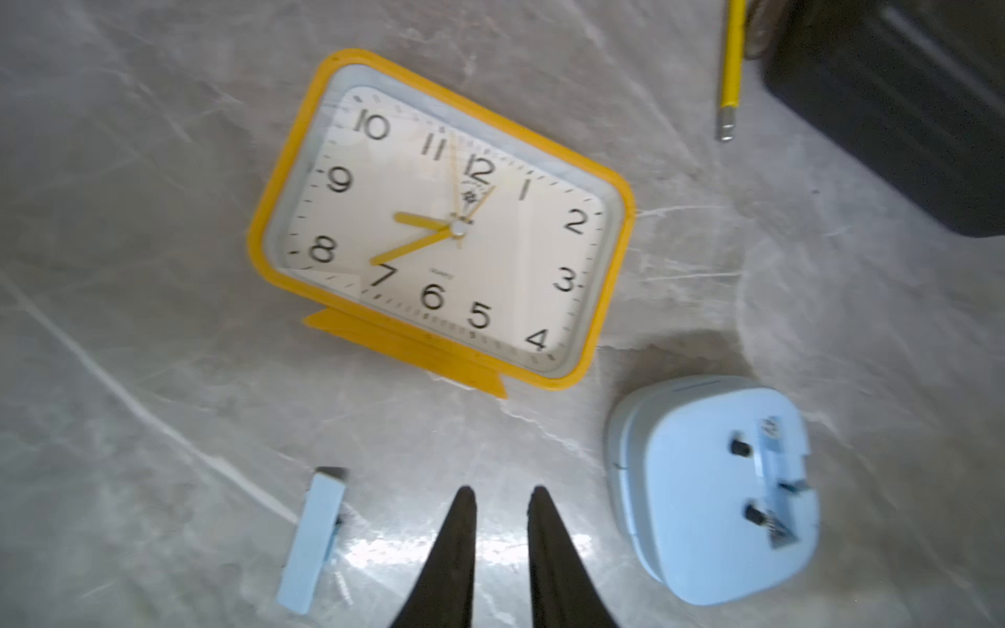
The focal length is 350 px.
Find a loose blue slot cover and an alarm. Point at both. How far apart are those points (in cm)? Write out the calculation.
Loose blue slot cover: pixel (312, 538), depth ~ 16.9 cm
Alarm: pixel (711, 489), depth ~ 16.4 cm
Offset across the image ~ 19.0 cm
Depth offset = 16.9 - 16.4 = 0.5 cm
Distance = sqrt(offset across the image**2 + depth offset**2) = sqrt(19.0**2 + 0.5**2) = 19.0 cm
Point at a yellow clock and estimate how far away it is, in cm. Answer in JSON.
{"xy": [440, 218], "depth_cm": 15.8}
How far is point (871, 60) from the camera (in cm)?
17.9
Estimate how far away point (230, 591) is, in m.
0.162
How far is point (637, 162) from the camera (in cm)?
20.7
